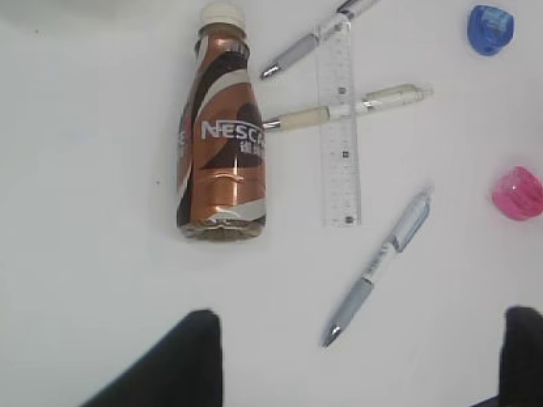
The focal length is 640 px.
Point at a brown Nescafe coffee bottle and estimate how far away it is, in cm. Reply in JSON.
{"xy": [221, 174], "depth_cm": 40.1}
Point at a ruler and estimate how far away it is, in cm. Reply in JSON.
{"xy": [334, 55], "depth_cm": 50.4}
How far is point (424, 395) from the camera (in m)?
0.460
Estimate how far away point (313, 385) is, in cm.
43.9
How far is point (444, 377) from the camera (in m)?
0.467
